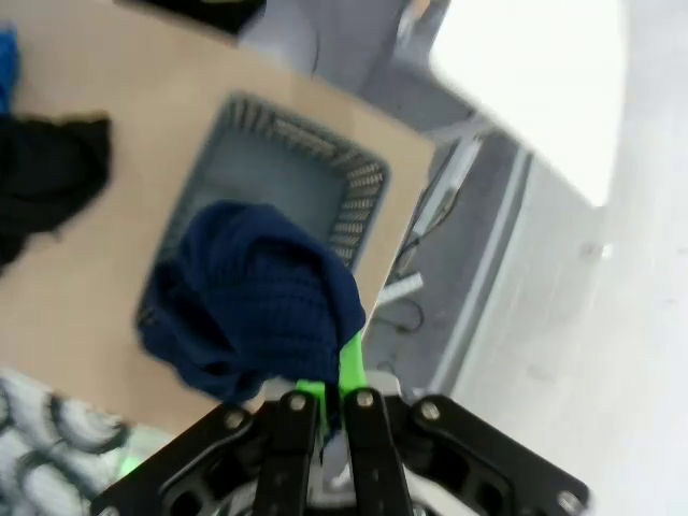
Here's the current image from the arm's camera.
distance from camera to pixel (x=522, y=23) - 70.8 cm
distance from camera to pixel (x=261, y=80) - 52.8 cm
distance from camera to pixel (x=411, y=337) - 172.5 cm
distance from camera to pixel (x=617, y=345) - 108.5 cm
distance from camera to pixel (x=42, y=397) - 57.1 cm
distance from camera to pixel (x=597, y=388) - 110.0 cm
